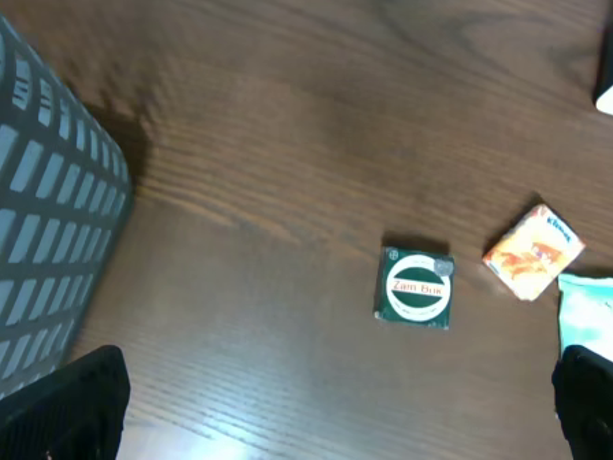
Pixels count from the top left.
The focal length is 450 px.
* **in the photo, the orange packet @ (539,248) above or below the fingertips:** Above.
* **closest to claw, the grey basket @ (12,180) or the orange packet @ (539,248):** The grey basket.
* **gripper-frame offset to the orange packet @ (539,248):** Right by 7.0 inches, down by 5.0 inches, forward by 10.5 inches.
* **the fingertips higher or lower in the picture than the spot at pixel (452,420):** Higher.
